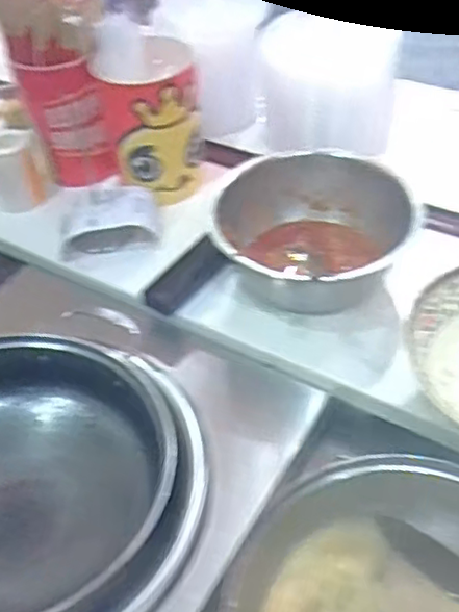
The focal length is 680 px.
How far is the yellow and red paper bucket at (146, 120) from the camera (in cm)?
81.8
